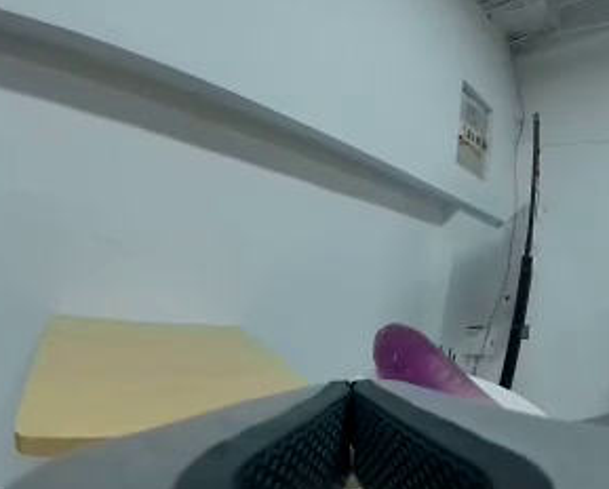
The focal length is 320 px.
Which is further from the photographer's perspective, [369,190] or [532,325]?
[532,325]

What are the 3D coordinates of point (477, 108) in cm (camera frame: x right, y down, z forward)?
(114.1, -91.2, 182.5)

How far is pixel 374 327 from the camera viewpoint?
5.184 feet

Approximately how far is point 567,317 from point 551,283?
0.274 metres

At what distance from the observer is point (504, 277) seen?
6.798ft

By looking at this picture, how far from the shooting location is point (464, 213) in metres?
1.836

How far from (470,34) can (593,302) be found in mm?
2030

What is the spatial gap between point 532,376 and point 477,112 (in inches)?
77.45

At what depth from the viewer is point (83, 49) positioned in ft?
2.378

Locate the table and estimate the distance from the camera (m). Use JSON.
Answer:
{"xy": [142, 376], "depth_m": 0.613}

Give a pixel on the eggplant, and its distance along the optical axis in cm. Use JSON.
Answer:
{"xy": [416, 357], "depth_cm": 19.4}

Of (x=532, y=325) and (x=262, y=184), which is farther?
(x=532, y=325)

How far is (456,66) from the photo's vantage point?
158.4cm

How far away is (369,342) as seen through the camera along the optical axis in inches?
62.01

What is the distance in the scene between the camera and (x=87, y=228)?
2.819 feet

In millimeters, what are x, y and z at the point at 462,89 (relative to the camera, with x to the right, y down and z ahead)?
(956, -956, 1676)

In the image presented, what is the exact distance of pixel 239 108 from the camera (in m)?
1.018

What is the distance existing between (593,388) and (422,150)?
6.738ft

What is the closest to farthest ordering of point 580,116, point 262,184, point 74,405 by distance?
point 74,405 → point 262,184 → point 580,116
